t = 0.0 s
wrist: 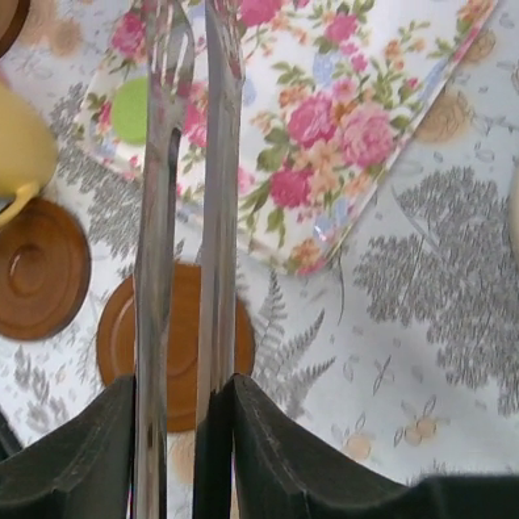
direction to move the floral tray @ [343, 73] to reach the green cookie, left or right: left
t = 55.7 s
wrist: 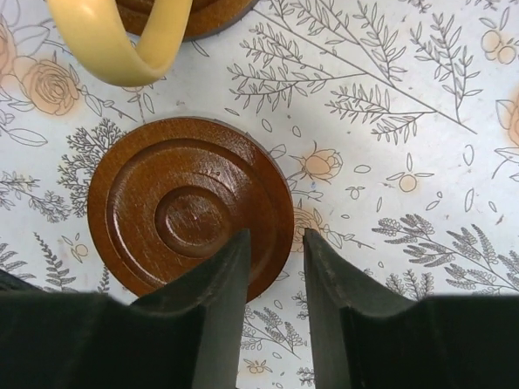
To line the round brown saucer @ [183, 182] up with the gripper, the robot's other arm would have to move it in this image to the right.
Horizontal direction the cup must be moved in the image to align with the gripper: right.
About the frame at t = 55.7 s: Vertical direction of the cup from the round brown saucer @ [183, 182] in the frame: up
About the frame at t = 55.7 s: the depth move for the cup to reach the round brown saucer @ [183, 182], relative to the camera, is farther
